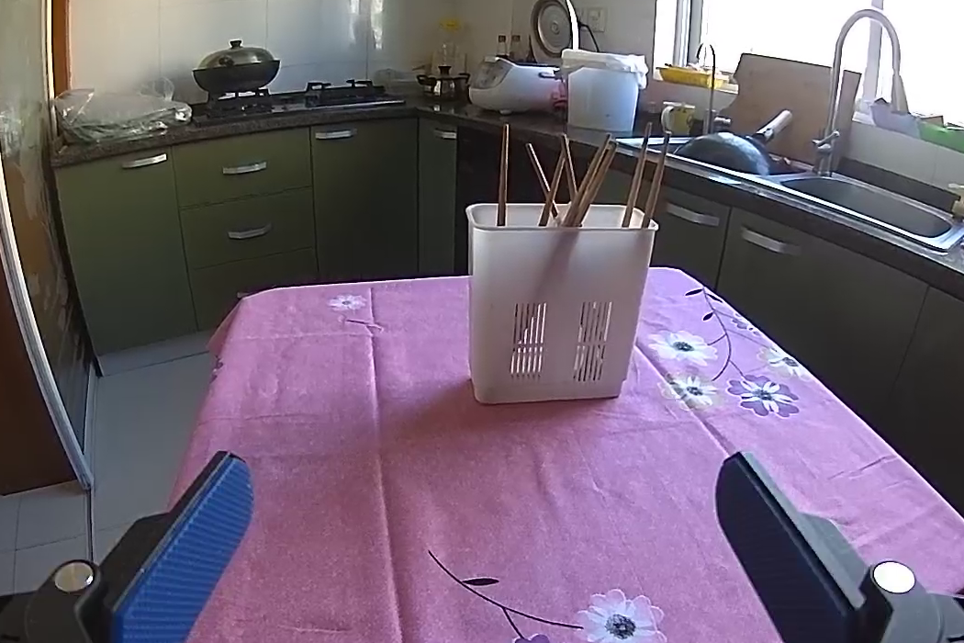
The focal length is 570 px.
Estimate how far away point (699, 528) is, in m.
0.344
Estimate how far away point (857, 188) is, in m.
1.081
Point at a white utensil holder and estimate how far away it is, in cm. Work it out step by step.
Position in the image: (552, 294)
Edge pixels: (470, 303), (640, 303)
Size in pixels = 640 − 470 = 170 px
Physical size ≈ 13.7 cm
Distance = focal length × physical size / size in pixels = 570 × 13.7 / 170 = 45.9 cm
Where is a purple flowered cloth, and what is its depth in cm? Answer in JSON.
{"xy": [470, 614], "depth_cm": 28.7}
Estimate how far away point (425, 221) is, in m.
2.084
